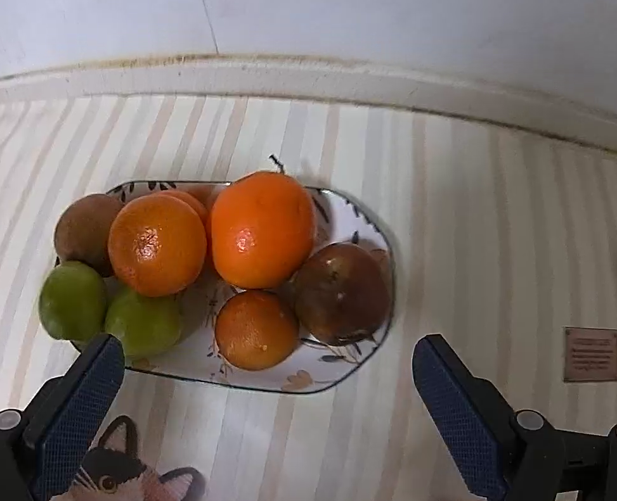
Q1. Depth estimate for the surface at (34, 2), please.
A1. Approx. 270 millimeters

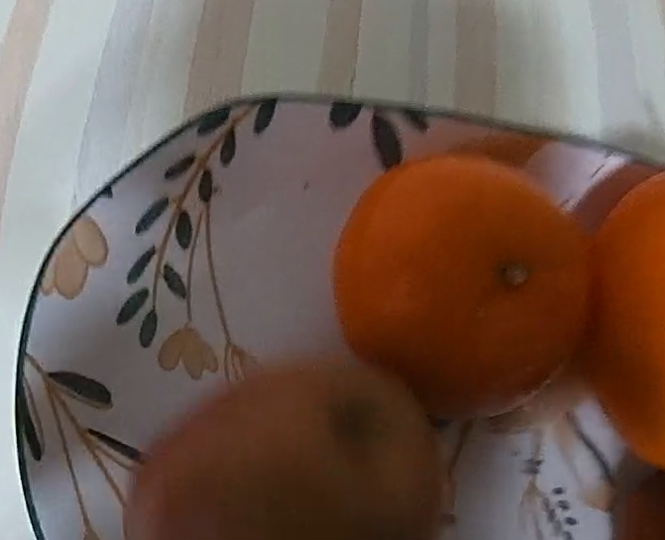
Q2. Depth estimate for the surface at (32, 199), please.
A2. Approx. 165 millimeters

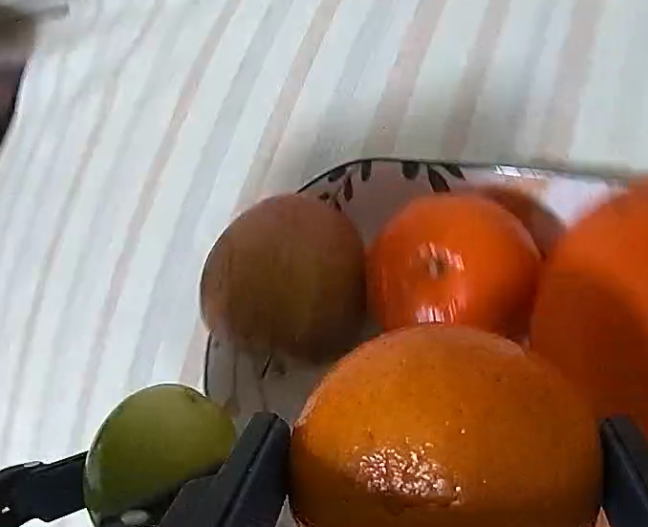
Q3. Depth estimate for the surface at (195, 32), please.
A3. Approx. 377 millimeters

